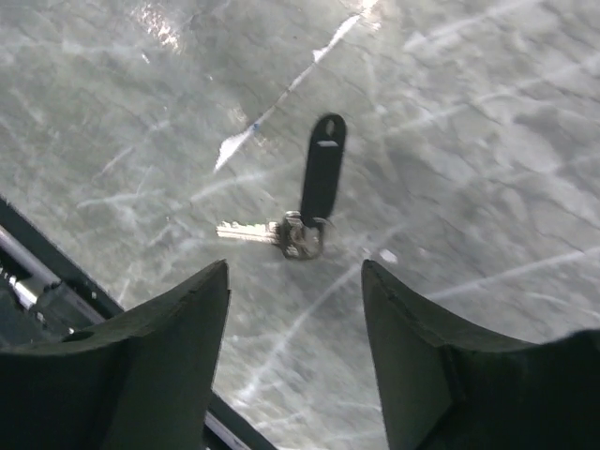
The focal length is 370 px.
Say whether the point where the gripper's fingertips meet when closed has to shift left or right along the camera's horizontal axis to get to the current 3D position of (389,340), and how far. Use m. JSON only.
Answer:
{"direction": "right", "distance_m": 0.027}

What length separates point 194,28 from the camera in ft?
0.503

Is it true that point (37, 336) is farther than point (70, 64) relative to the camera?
Yes

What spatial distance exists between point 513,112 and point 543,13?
0.035m

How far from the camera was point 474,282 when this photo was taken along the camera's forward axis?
0.168m

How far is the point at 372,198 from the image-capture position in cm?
16.3

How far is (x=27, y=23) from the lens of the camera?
6.49 inches

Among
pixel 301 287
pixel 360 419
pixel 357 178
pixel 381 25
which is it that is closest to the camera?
pixel 381 25

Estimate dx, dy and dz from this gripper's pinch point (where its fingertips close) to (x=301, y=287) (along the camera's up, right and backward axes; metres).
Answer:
(-0.014, 0.002, -0.035)

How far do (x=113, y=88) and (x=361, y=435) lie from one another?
22.2 centimetres

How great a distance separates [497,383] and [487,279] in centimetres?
13.2

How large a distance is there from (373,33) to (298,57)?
0.031 m

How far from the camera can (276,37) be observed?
0.489 feet

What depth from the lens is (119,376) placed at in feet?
0.208

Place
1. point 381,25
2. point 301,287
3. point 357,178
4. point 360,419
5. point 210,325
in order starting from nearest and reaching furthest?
point 210,325 → point 381,25 → point 357,178 → point 301,287 → point 360,419

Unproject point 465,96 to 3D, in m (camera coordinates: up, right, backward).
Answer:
(0.050, 0.062, -0.144)

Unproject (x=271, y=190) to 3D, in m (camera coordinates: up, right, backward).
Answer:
(0.015, -0.016, -0.171)

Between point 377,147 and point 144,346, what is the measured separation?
4.65 inches

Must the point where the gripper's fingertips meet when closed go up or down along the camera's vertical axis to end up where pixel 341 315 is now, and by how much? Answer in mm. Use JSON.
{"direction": "down", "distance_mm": 28}

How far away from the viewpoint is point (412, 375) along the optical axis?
76 mm

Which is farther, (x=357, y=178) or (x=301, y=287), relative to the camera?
(x=301, y=287)

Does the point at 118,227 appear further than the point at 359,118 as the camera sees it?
Yes

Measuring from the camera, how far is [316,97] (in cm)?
15.4

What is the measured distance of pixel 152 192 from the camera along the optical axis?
181 millimetres

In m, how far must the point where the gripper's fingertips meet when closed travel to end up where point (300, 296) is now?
0.041

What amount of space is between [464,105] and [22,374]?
154 mm

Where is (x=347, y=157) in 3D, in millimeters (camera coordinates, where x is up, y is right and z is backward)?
(28, 17, -160)
